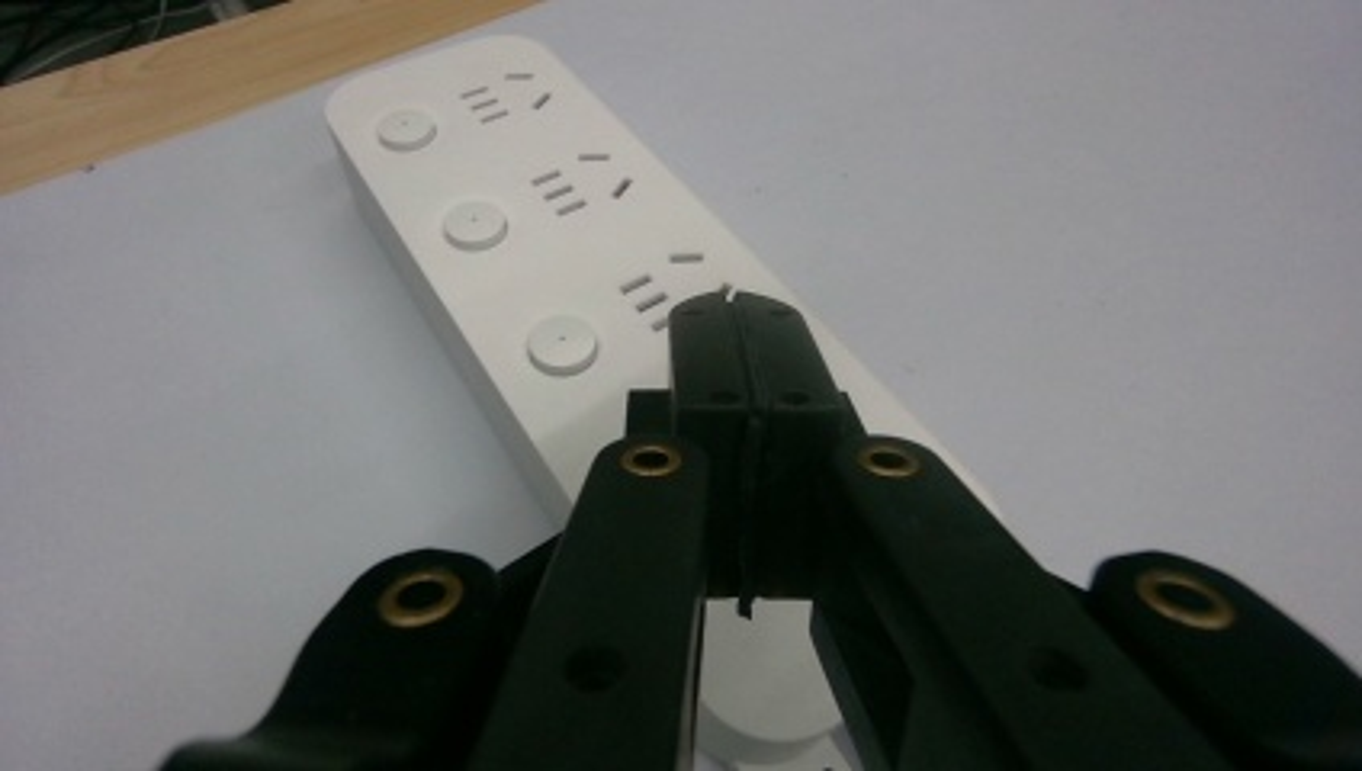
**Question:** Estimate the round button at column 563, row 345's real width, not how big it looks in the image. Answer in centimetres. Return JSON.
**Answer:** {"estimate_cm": 1.4}

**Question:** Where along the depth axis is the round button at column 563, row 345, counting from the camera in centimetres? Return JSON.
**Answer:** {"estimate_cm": 14.4}

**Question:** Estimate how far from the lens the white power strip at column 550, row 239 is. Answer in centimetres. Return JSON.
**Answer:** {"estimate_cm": 16.4}

